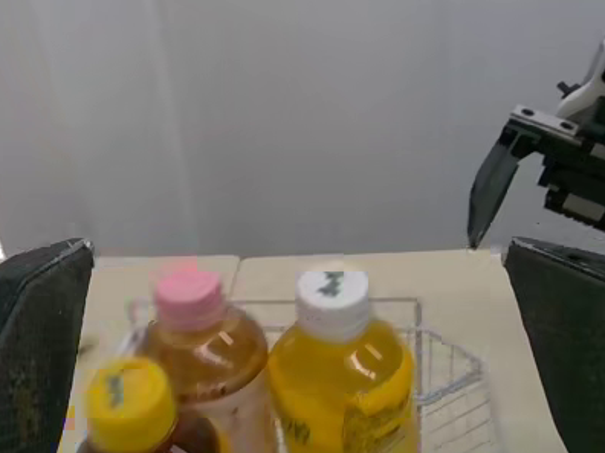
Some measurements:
**Question:** The pink cap at (190, 298) — depth? Round it.
**Answer:** About 25 centimeters.

**Question:** will need to grip the pink cap at (190, 298), how wide is it
Round it.
**Answer:** About 3 centimeters.

**Question:** Please tell me the depth of the yellow-capped bottle at (342, 365) as seen from the camera. Round it.
**Answer:** About 24 centimeters.

